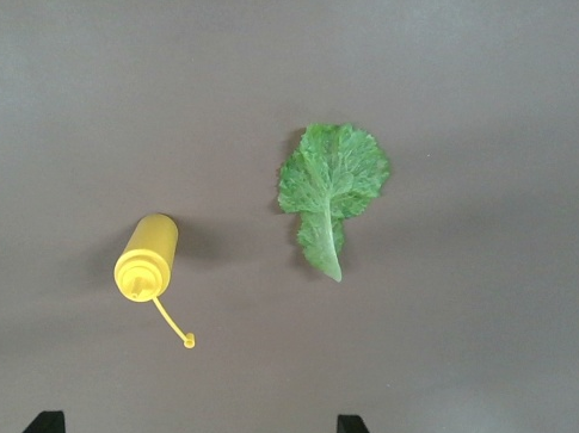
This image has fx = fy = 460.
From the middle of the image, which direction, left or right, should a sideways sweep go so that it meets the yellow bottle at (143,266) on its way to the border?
Left.
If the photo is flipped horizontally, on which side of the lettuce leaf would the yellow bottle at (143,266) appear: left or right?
Right.
